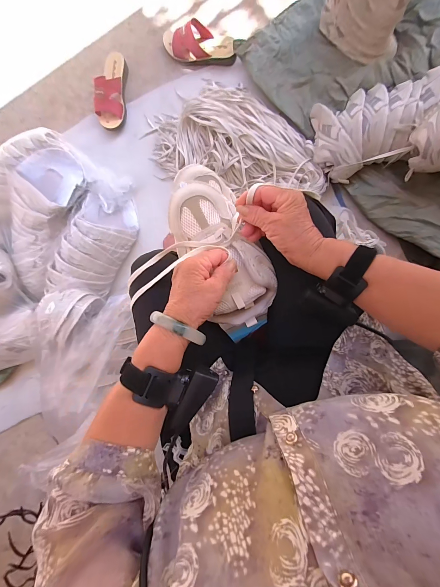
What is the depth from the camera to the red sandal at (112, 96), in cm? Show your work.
Opposite edges: (111, 53), (109, 130)
Actual span parallel to the image plane: about 23.6 cm
Span in pixels = sqrt((111 - 109)^2 + (130 - 53)^2) = 77 px
Focal length: about 260 px
Depth = focal length * actual span / span in pixels = 260 * 23.6 / 77 = 79.7 cm
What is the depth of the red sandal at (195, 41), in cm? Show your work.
Opposite edges: (162, 40), (234, 41)
Actual span parallel to the image plane: about 21.0 cm
Span in pixels = sqrt((234 - 162)^2 + (41 - 40)^2) = 72 px
Depth = focal length * actual span / span in pixels = 260 * 21.0 / 72 = 75.8 cm
